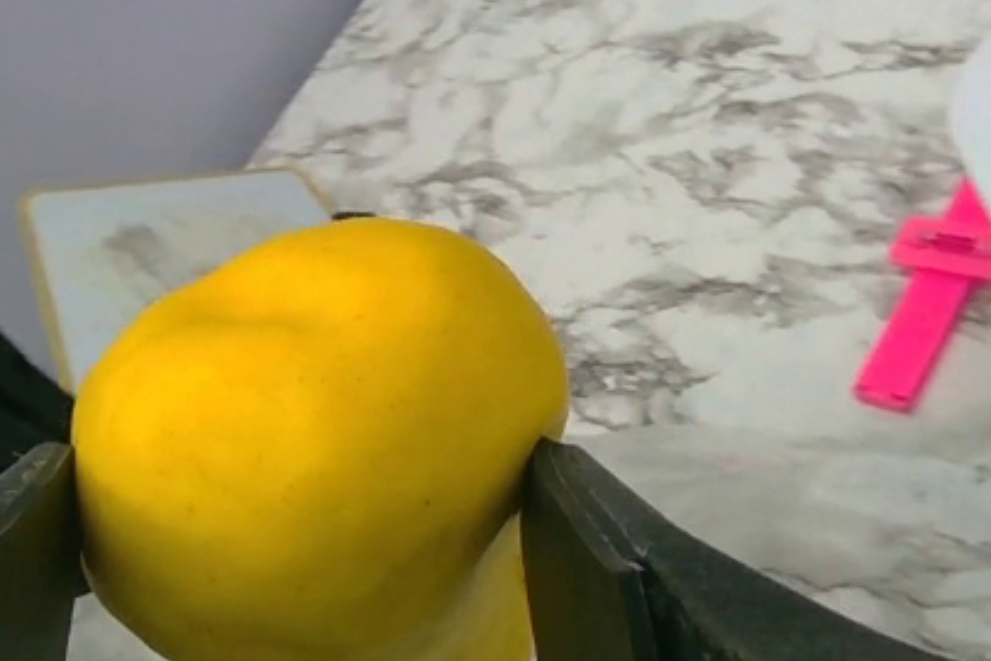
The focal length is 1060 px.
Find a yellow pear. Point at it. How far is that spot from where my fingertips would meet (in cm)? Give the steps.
Where the fingertips would meet: at (310, 462), depth ≈ 14.9 cm
Yellow pear: at (306, 398), depth ≈ 12.3 cm
Ahead = object depth - fingertip depth = 12.3 - 14.9 = -2.6 cm
Right of the fingertips ≈ 0.1 cm
Down from the fingertips ≈ -1.0 cm
Total distance = sqrt(ahead^2 + right^2 + down^2) = sqrt((-2.6)^2 + 0.1^2 + (-1.0)^2) = 2.8 cm
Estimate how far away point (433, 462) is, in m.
0.12
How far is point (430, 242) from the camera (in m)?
0.14
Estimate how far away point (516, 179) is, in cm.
69.5
